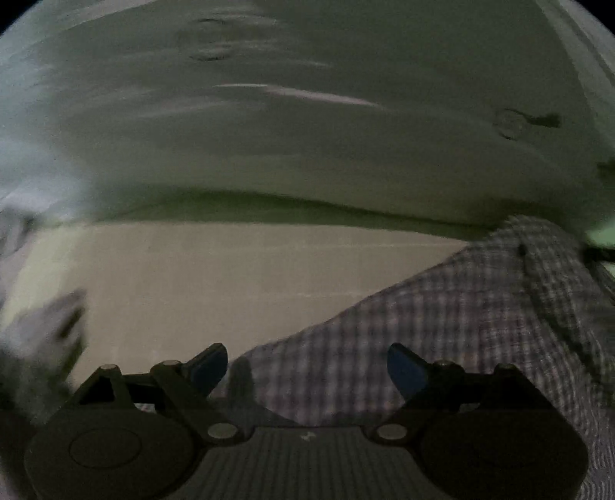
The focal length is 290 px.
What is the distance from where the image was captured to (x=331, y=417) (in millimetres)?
143

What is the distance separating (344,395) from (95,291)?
0.23m

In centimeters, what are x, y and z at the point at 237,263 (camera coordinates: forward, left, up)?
(22.8, 5.8, 1.0)

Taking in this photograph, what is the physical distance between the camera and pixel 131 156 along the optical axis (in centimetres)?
19.3

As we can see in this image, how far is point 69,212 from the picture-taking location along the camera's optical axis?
0.26 meters

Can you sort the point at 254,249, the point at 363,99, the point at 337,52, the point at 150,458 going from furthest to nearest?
1. the point at 254,249
2. the point at 363,99
3. the point at 337,52
4. the point at 150,458

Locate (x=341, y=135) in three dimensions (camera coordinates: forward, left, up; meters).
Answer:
(0.170, -0.022, 0.091)

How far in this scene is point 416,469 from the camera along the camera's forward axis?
0.04 metres

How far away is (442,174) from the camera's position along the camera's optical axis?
7.45 inches

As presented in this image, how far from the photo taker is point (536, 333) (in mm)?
156

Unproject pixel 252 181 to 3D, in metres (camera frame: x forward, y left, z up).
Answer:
(0.228, 0.047, 0.079)

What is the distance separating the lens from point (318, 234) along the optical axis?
24.6 cm

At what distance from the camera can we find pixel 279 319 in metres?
0.20

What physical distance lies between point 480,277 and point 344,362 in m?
0.11

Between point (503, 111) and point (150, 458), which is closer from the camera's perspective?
point (150, 458)

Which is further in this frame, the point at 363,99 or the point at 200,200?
the point at 200,200

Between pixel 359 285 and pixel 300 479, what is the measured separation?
0.18m

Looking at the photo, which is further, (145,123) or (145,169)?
(145,169)

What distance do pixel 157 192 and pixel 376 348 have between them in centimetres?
24.4

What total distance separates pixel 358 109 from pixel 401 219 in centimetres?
12.9

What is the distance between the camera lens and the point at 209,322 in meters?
0.20

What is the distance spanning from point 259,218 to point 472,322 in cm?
19.6

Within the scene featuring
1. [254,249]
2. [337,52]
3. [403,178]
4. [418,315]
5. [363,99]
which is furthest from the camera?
[254,249]
